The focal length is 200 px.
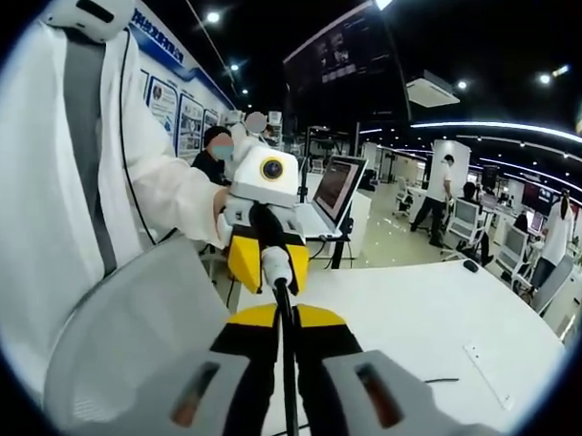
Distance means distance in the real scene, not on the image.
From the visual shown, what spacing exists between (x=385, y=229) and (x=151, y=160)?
12.749 ft

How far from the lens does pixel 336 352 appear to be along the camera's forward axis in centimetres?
6.5

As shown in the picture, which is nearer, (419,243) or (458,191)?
(419,243)

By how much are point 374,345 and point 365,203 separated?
185.4 centimetres

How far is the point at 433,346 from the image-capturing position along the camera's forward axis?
12.82 inches

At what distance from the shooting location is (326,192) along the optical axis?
77.1 centimetres

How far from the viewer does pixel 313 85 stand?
2.083 feet

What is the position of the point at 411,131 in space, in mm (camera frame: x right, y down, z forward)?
(3486, -2499, 4661)

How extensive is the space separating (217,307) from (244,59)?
3.754 metres

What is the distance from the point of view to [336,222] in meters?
0.601

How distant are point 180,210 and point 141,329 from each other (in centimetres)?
19.5

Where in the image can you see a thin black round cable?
(288, 368)

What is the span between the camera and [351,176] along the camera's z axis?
60.6cm

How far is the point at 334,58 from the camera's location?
47.1 cm

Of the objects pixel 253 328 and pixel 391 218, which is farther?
pixel 391 218

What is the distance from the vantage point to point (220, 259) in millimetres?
1839

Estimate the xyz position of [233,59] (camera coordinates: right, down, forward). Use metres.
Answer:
(-0.991, -2.751, 2.580)
